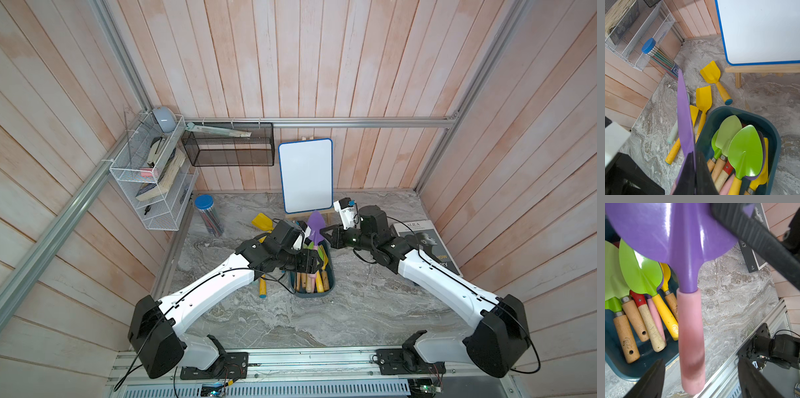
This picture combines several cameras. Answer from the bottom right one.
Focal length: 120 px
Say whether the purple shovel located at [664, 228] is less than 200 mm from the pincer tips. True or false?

true

